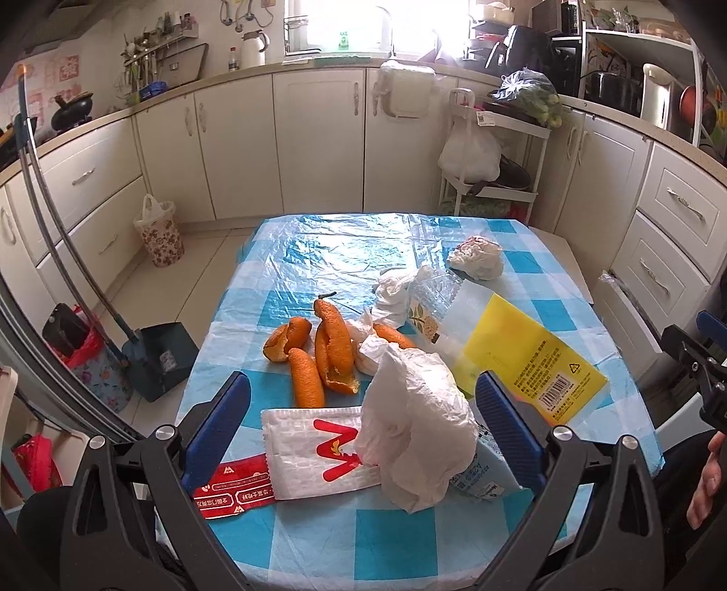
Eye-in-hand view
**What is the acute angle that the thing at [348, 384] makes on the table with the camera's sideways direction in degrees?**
About 58°

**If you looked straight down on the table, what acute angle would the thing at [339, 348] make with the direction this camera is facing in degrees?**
About 19°

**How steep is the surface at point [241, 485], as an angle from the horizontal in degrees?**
About 2°

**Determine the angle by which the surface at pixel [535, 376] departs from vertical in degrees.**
About 26°

